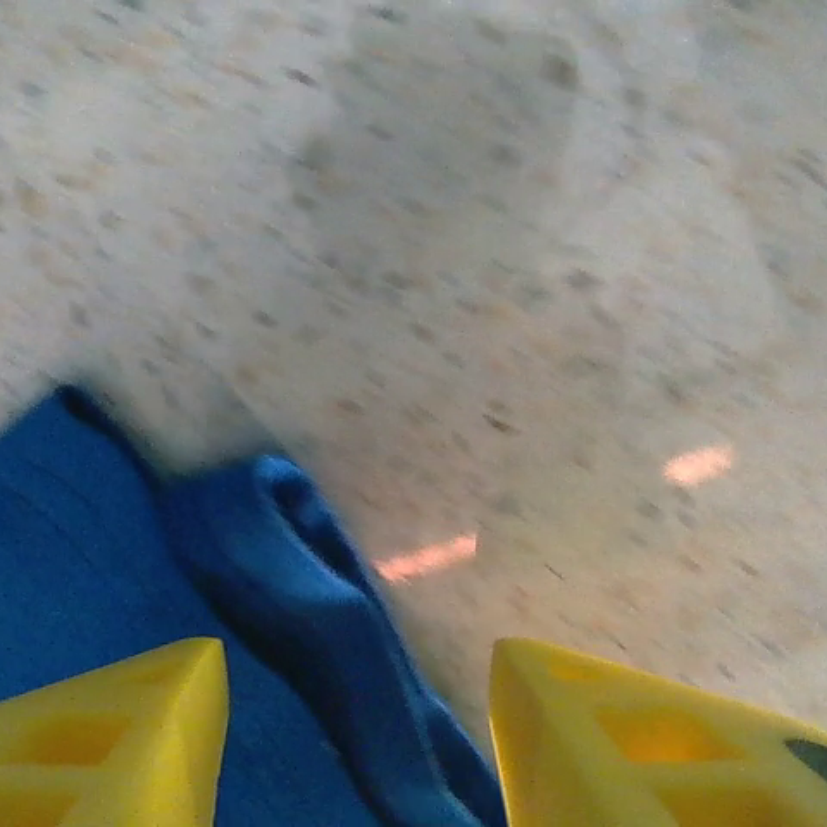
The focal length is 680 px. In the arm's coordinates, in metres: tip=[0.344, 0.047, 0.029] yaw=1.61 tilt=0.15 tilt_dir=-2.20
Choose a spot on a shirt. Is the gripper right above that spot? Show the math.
Shirt: pixel (312, 588)
Where the gripper would land: (364, 625)
Offset right in the image ≈ -0.008 m
Offset up in the image ≈ 0.006 m
Image right, in the arm's axes = (cos(yaw), sin(yaw)) = (cos(1.61), sin(1.61)) = (-0.039, 0.999)
Image up, in the arm's axes = (-sin(yaw), cos(yaw)) = (-0.999, -0.039)
Move = offset right × image right + offset up × image up = -0.008 × (-0.039, 0.999) + 0.006 × (-0.999, -0.039) = (-0.006, -0.008) m
Target = tip + move = (0.344, 0.047) + (-0.006, -0.008) = (0.338, 0.039) m
Distance to move = √((-0.006)² + (-0.008)²) = 0.010 m
Lined up (within 0.02 m)? 0.010 < 0.02, so yes
